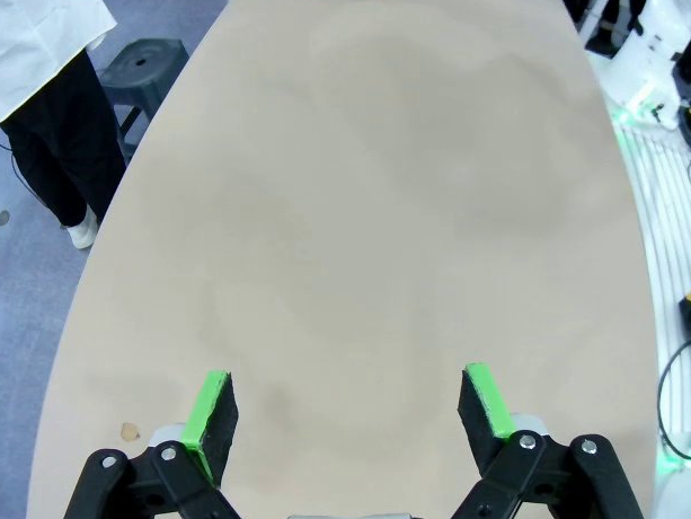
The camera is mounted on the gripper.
Q: Quick one: depth of point <486, 22>? (in centimeters) Roughly is fine.
A: 56 centimetres
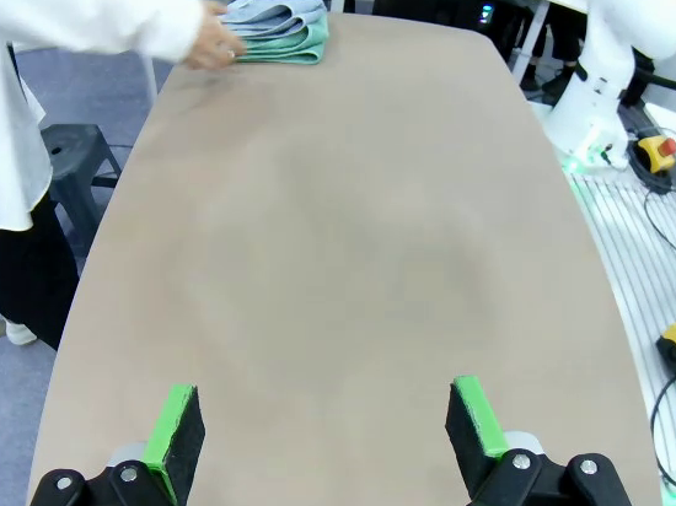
Q: Quick one: depth of point <47, 4>? (in centimeters) Roughly is fine.
A: 36 centimetres
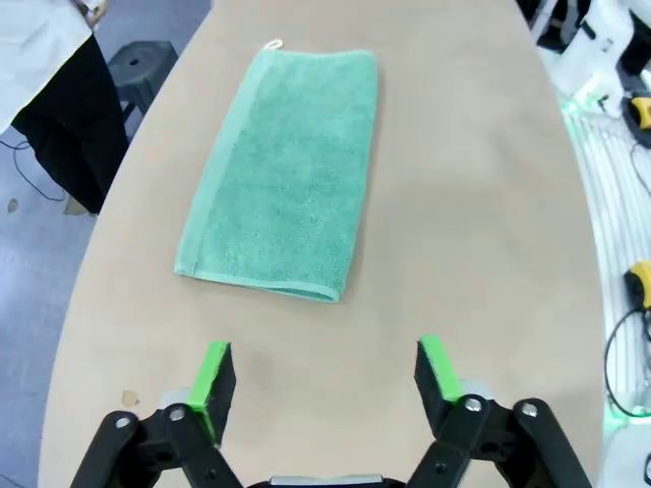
Q: Quick one: depth of point <566, 129>? (in centimeters) Roughly is fine.
A: 46 centimetres
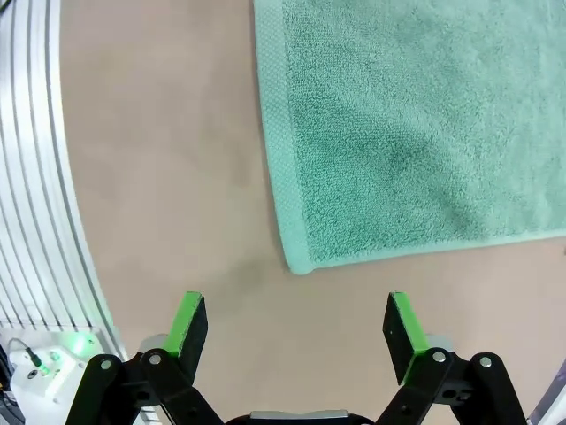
Q: Quick one: depth of point <222, 367>? (in centimeters) Roughly is fine.
A: 24 centimetres
